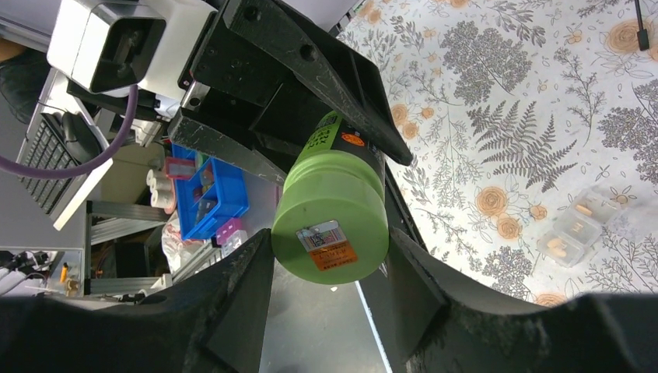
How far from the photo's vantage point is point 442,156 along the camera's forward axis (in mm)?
510

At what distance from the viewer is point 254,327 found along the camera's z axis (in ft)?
0.367

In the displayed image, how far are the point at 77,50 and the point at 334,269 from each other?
0.148 m

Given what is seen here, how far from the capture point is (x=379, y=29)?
0.639 m

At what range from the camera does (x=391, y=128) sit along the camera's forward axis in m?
0.197

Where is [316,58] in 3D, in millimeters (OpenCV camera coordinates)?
(-6, -68, 177)

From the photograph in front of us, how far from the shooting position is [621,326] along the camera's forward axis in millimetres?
32

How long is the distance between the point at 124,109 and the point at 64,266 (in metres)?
2.053

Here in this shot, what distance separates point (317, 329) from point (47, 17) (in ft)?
2.442

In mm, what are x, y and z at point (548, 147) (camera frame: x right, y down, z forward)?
(275, -49, 415)

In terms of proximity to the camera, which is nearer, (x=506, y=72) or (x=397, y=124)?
(x=506, y=72)

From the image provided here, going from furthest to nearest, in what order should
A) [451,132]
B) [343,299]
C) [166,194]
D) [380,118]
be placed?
[166,194], [343,299], [451,132], [380,118]

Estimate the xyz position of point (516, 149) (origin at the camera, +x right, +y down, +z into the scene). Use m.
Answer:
(0.247, -0.048, 0.440)

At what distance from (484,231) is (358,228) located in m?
0.379

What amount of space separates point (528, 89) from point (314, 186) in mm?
431

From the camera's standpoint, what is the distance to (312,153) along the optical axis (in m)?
0.162

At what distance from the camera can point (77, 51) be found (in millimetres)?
149

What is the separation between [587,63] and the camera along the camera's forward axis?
401 mm

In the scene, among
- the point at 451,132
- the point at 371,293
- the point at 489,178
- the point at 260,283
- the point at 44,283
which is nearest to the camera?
the point at 260,283

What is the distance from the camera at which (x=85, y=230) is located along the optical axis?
2.027 meters

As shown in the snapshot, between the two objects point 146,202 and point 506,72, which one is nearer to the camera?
point 506,72

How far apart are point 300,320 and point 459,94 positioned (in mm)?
496

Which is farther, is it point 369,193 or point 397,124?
point 397,124
